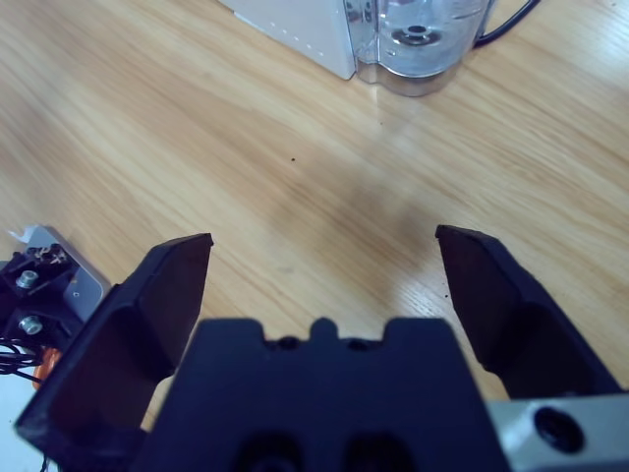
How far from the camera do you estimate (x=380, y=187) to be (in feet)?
0.74

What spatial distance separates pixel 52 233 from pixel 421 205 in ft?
1.15

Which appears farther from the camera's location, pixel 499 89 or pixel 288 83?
pixel 288 83

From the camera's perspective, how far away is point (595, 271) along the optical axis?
196 mm

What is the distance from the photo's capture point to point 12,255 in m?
0.31

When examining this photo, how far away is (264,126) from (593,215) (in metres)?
0.25

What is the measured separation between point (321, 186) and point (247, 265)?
9.2 cm

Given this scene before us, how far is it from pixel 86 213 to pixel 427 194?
1.043ft

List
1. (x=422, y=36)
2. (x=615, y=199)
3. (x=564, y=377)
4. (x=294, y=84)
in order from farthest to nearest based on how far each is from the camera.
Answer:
1. (x=294, y=84)
2. (x=615, y=199)
3. (x=422, y=36)
4. (x=564, y=377)

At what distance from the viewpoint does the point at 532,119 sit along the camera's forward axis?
0.20 m

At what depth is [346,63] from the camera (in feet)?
0.69

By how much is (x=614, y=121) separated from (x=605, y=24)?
0.07m

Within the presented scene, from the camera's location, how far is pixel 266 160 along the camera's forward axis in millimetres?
247

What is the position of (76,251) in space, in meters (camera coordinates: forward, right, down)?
(0.287, -0.245, 0.002)

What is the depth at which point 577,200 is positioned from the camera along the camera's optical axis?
19.8 cm

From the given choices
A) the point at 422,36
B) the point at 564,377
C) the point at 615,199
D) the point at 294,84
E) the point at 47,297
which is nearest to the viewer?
the point at 564,377

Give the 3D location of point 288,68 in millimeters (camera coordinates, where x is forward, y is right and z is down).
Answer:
(244, -29, -152)

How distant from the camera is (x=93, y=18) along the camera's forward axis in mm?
290

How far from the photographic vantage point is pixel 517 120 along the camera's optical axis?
8.14 inches

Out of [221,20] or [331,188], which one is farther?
[221,20]

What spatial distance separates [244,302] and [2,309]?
209mm

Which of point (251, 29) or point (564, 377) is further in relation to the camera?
point (251, 29)

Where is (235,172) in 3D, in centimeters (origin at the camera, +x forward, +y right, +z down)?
(25.3, -7.6, -6.7)
